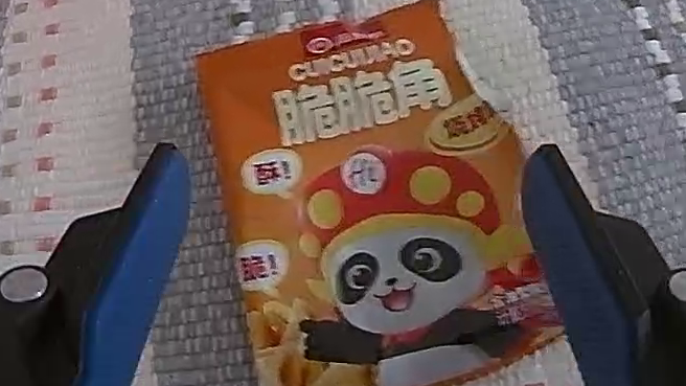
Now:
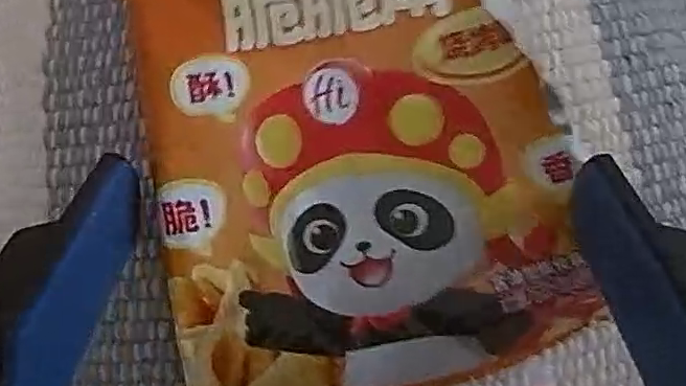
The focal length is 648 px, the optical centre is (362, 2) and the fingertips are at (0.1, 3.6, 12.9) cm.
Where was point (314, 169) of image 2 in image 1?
[352, 228]
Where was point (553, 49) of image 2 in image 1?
[531, 123]
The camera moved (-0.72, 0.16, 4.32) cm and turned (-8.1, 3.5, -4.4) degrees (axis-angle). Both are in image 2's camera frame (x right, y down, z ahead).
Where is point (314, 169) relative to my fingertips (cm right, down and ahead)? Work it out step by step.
Match in image 1: (352, 228)
Lens distortion: too large to triangulate
Estimated depth ≈ 11.9 cm
Right of the camera = (x - centre x) · depth / focal length = (314 - 362) · 11.9 / 648 = -0.9 cm
Down from the camera = (y - centre y) · depth / focal length = (169 - 2) · 11.9 / 648 = 3.1 cm
From the fingertips = (right, down, depth) - fingertips = (-0.9, 3.1, 11.9) - (0.1, 3.6, 12.9) = (-1.0, -0.5, -1.0) cm
Would the fingertips close on that exact spot? yes
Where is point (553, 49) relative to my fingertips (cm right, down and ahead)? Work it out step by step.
Match in image 1: (531, 123)
Lens distortion: small
Without the rotation = (531, 123) rotated by (8.1, -3.5, 4.4) degrees = (481, 40)
Shift in x = 481 - 553 = -72 px
Pixels from centre = 481 - 362 = 119 px
Depth = (focal length · move right - pixels from centre · move ahead) / shift = (648 · (-0.72) - 119 · 4.32) / (-72) = (-466.56 - 514.08) / (-72) = -980.64 / (-72) = 13.6 cm
Right of the camera = (x - centre x) · depth / focal length = (553 - 362) · 13.6 / 648 = 4.0 cm
Down from the camera = (y - centre y) · depth / focal length = (49 - 2) · 13.6 / 648 = 1.0 cm
From the fingertips = (right, down, depth) - fingertips = (4.0, 1.0, 13.6) - (0.1, 3.6, 12.9) = (3.9, -2.6, 0.7) cm
Would the fingertips close on that exact spot? no
